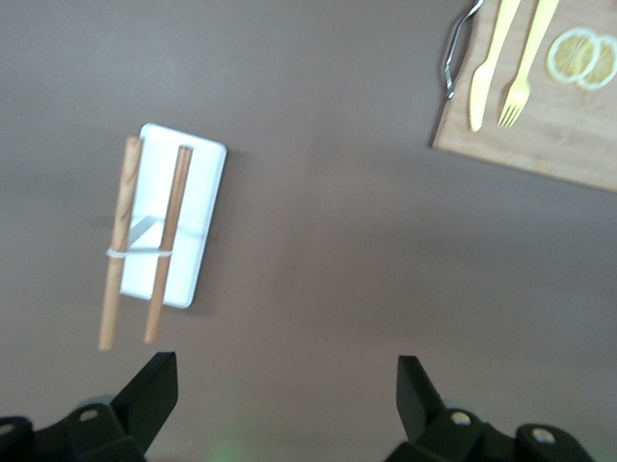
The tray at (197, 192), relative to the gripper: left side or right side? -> left
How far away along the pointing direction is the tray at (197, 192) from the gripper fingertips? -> roughly 0.33 meters
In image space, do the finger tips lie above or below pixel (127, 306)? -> below
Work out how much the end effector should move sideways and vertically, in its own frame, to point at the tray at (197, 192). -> 0.14 meters to the left, 0.09 meters up
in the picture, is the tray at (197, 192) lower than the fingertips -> no
